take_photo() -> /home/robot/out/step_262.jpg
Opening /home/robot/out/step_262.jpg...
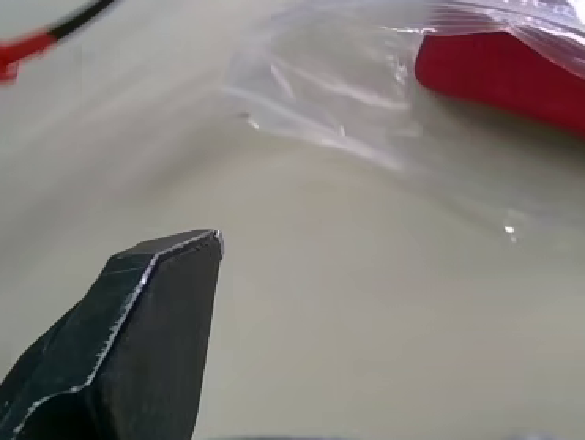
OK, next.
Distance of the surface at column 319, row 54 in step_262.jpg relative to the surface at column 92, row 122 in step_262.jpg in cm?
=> 10.3 cm
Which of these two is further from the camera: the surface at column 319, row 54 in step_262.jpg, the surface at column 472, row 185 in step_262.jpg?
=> The surface at column 319, row 54 in step_262.jpg
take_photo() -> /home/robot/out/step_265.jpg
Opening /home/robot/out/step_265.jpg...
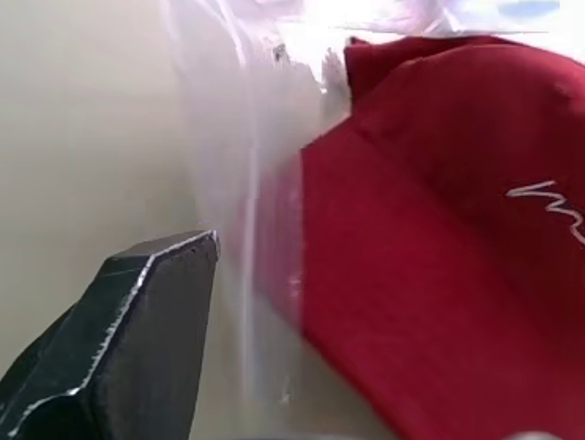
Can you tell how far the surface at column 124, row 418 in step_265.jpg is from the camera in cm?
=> 6.5 cm
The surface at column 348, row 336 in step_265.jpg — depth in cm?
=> 19.2 cm
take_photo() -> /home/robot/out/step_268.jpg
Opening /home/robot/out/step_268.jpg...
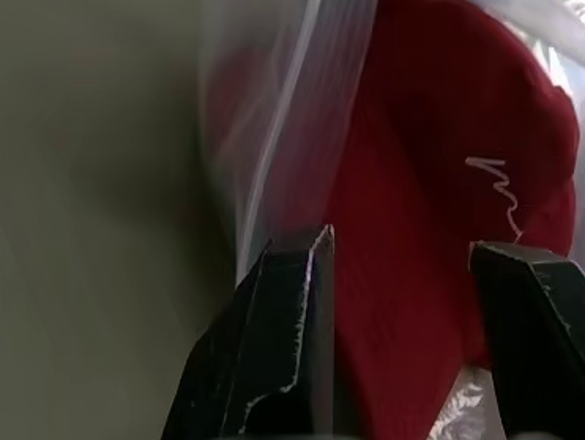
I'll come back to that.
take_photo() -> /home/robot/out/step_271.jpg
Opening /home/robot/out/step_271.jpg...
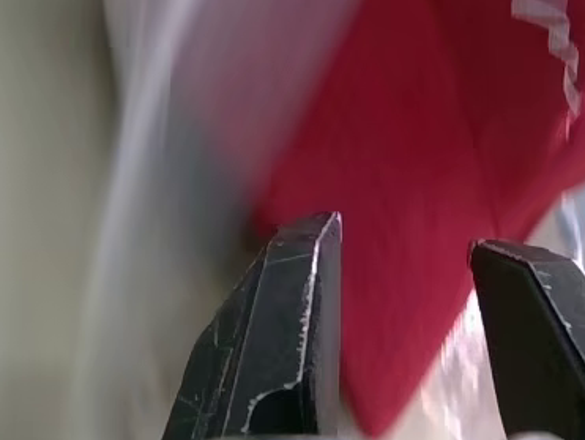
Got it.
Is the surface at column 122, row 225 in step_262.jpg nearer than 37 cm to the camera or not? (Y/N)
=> Y
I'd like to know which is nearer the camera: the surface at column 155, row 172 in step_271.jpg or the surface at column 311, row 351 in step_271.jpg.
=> The surface at column 311, row 351 in step_271.jpg
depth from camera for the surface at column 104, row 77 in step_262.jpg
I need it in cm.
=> 29.7 cm
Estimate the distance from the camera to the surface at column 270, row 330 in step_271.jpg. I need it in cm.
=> 6.9 cm
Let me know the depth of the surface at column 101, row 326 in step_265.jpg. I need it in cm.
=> 6.8 cm
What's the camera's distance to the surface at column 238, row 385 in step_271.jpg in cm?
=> 6.4 cm
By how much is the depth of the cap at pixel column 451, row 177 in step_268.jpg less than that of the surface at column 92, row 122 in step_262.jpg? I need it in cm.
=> 7.7 cm
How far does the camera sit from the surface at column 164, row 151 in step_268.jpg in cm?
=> 17.7 cm
